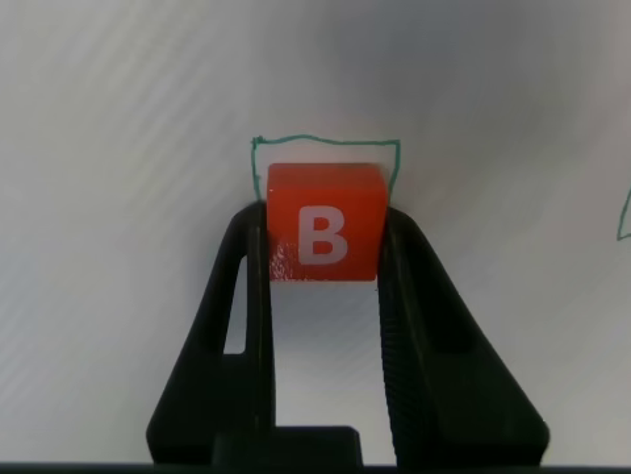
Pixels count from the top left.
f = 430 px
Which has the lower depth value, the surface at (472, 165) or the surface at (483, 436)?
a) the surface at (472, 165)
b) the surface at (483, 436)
b)
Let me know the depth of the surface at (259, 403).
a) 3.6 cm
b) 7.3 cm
b)
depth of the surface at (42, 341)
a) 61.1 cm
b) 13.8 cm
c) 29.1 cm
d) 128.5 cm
b)
